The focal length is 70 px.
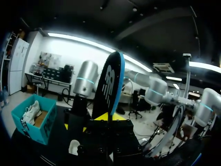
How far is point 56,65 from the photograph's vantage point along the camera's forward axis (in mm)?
2142

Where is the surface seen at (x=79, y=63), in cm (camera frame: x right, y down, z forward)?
(-128.7, -87.4, 269.5)

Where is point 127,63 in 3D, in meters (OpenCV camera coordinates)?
(0.883, -1.111, 3.739)

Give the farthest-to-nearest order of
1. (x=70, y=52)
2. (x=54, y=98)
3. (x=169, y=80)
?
1. (x=169, y=80)
2. (x=70, y=52)
3. (x=54, y=98)

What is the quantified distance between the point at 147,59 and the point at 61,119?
474.9 centimetres

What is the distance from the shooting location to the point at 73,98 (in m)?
2.824

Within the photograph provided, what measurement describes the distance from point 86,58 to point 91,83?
2.839 meters

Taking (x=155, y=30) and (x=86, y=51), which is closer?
(x=155, y=30)

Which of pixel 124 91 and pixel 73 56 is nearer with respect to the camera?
pixel 73 56

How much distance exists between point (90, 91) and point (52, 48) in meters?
3.335

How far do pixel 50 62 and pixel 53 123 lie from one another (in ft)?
9.040

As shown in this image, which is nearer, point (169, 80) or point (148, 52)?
point (148, 52)

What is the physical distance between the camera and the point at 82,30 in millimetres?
2240

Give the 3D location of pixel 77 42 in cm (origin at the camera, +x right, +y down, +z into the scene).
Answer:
(-145.0, -181.9, 252.7)

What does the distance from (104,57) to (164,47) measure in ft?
9.355

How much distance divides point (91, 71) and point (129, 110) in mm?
3421

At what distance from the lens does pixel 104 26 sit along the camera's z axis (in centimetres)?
226.0

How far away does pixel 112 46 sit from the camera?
292.4 centimetres

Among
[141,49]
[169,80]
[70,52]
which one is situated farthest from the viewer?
[169,80]

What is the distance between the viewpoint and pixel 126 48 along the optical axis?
3241 mm

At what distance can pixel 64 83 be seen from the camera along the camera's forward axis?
219.2 cm

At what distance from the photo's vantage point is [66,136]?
1.154 feet

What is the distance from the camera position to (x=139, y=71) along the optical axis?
13.627ft
